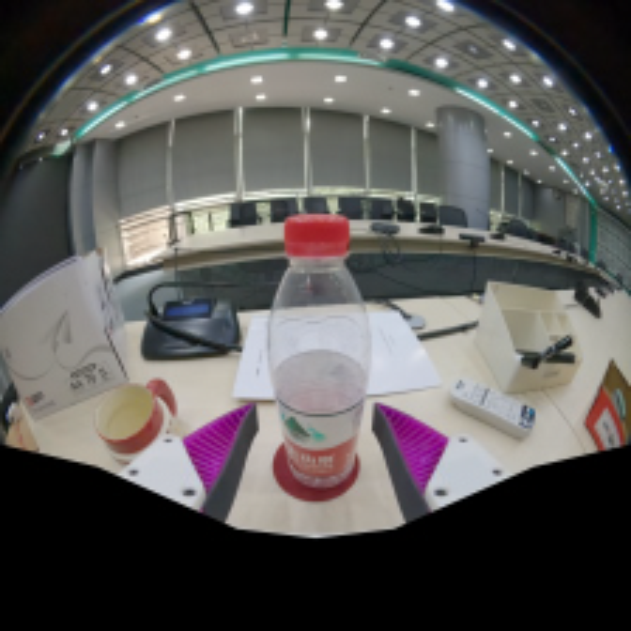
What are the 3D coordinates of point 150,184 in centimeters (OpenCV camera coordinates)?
(-319.8, -249.2, 338.3)

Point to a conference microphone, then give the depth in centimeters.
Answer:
(192, 319), 42.1 centimeters

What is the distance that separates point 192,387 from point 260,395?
0.112 metres

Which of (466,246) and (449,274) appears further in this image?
(449,274)

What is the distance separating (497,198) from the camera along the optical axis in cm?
543.2

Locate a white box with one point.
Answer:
(536, 316)

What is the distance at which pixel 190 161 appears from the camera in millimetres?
3508

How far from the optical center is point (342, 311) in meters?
0.121

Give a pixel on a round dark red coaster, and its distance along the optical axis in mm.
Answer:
[316,494], 188 mm

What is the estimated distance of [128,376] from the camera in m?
0.317

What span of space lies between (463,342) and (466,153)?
4.299 m

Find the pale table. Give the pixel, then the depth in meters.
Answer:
[249,494], 0.184 meters

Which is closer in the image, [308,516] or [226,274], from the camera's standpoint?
[308,516]

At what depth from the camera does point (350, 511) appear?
0.554 ft

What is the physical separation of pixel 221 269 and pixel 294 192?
3.503 meters

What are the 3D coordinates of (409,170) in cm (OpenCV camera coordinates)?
(221.7, -343.4, 484.1)

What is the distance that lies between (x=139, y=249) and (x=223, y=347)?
16.660 ft

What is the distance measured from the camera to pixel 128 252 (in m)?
3.782

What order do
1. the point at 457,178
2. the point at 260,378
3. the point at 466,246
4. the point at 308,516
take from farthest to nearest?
the point at 457,178, the point at 466,246, the point at 260,378, the point at 308,516

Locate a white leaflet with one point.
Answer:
(57, 339)

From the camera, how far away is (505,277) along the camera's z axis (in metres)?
2.316

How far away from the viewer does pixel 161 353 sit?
1.212 ft

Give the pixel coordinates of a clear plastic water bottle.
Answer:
(319, 339)
